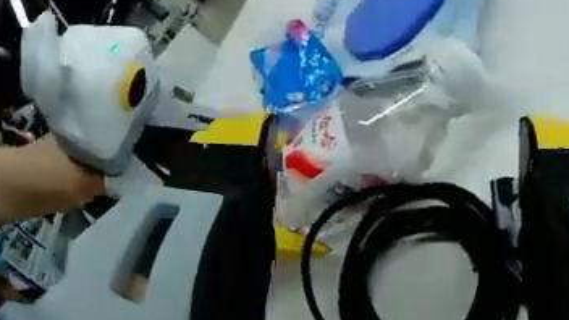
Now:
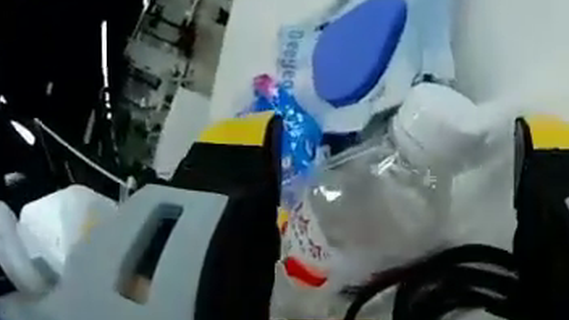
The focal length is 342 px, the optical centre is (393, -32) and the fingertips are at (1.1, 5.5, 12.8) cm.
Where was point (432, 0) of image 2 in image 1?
out of view
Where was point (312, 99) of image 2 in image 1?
[340, 50]
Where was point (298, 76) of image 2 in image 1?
[330, 30]
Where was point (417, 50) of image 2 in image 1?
[448, 28]
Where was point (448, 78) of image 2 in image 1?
[474, 48]
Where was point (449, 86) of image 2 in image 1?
[474, 52]
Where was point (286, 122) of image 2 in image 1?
[310, 62]
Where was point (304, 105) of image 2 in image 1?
[332, 52]
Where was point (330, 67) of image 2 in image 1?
[363, 27]
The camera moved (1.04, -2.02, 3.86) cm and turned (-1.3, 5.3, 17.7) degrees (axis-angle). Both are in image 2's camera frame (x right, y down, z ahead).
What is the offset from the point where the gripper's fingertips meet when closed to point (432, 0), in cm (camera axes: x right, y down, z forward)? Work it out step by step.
Same point in image 1: out of view, so can't triangulate
Depth ≈ 19.0 cm
Right of the camera = (x - centre x) × depth / focal length = (432 - 393) × 19.0 / 342 = 2.2 cm
Down from the camera = (y - centre y) × depth / focal length = (0 - (-32)) × 19.0 / 342 = 1.8 cm
Offset = (right, down, depth) - fingertips = (2.2, 1.8, 19.0) - (1.1, 5.5, 12.8) = (1.1, -3.7, 6.2) cm
Is that point where the fingertips would close? no
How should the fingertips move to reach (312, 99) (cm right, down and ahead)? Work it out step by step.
Same point in image 1: (340, 50)
Lens distortion: too large to triangulate
Depth ≈ 26.0 cm
Right of the camera ≈ -6.6 cm
Down from the camera ≈ 10.7 cm
Offset = (right, down, depth) - fingertips = (-6.6, 10.7, 26.0) - (1.1, 5.5, 12.8) = (-7.7, 5.2, 13.2) cm
Is that point where the fingertips would close? no
